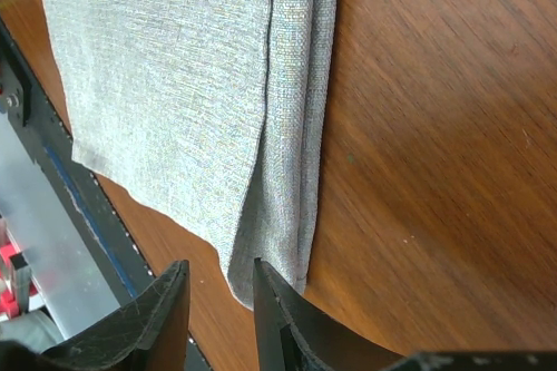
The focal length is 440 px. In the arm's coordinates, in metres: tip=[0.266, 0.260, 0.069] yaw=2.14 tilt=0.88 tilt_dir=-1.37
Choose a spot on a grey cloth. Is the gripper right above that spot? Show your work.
Grey cloth: pixel (191, 47)
Where the gripper would land: (326, 207)
Error right in the picture ≈ -0.079 m
Error up in the picture ≈ 0.051 m
Picture right, in the arm's axes = (cos(yaw), sin(yaw)) = (cos(2.14), sin(2.14)) = (-0.539, 0.842)
Picture up, in the arm's axes = (-sin(yaw), cos(yaw)) = (-0.842, -0.539)
Move = error right × picture right + error up × picture up = -0.079 × (-0.539, 0.842) + 0.051 × (-0.842, -0.539) = (0.000, -0.094) m
Target = tip + move = (0.266, 0.260) + (0.000, -0.094) = (0.266, 0.166) m
Distance to move = √(0.000² + (-0.094)²) = 0.094 m
Lined up (within 0.02 m)? 0.094 ≥ 0.02, so no
